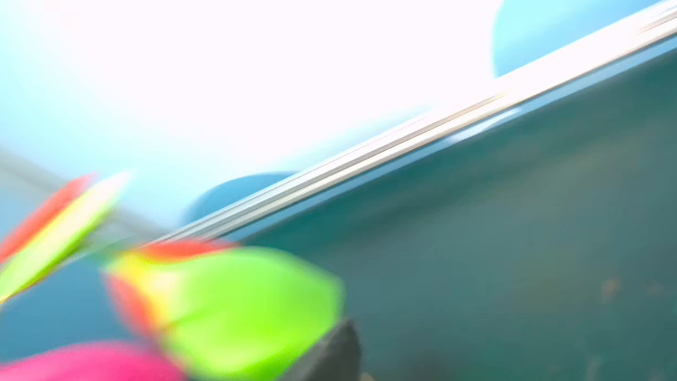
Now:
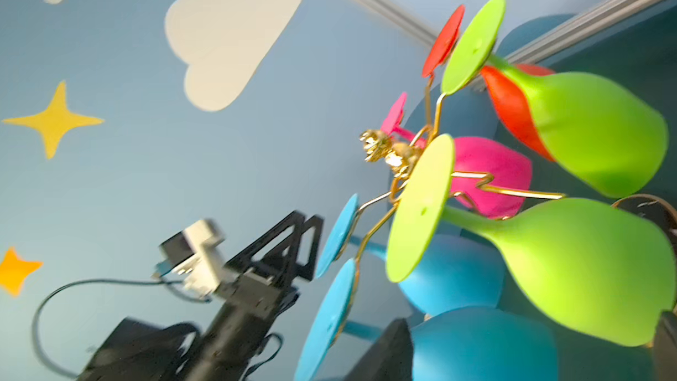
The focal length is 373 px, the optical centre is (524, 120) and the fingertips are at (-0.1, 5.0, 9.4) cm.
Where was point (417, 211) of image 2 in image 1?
out of view
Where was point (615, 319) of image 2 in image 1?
out of view
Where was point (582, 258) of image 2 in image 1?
out of view
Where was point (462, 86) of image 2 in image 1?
[31, 289]
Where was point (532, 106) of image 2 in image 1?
[159, 300]
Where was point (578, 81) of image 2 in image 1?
[228, 262]
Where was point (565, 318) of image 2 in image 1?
out of view
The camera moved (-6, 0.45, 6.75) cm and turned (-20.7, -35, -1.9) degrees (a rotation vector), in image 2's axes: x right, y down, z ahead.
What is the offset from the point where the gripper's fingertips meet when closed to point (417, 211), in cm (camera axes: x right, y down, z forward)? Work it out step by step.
In image 1: out of view, so can't triangulate
Depth by eye ≈ 20.0 cm
Right of the camera ≈ -5.7 cm
Down from the camera ≈ 4.5 cm
Offset = (right, down, depth) − fingertips = (-5.7, 4.5, 20.0) − (-0.1, 5.0, 9.4) = (-5.6, -0.5, 10.6) cm
Is that point where the fingertips would close? no
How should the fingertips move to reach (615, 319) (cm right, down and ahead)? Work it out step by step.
In image 1: out of view, so can't triangulate
Depth by eye ≈ 23.1 cm
Right of the camera ≈ 5.7 cm
Down from the camera ≈ 11.5 cm
Offset = (right, down, depth) − fingertips = (5.7, 11.5, 23.1) − (-0.1, 5.0, 9.4) = (5.8, 6.5, 13.7) cm
Is that point where the fingertips would close? no
